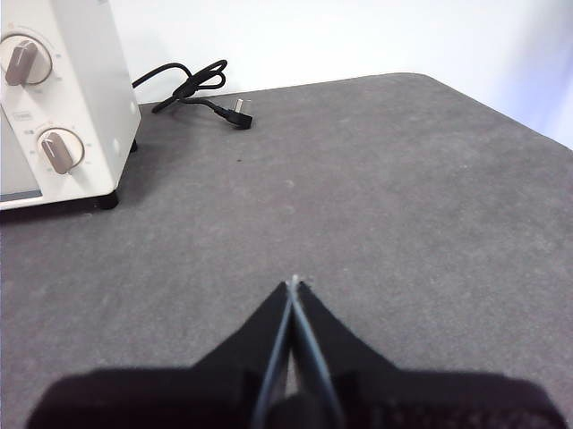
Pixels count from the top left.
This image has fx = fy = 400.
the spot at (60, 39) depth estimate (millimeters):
311
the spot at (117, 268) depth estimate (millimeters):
333
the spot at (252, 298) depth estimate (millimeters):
297
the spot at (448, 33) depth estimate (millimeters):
739
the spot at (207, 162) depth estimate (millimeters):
495
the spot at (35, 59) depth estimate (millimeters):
310
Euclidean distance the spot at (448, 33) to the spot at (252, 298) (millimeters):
667
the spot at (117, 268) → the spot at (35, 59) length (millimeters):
174
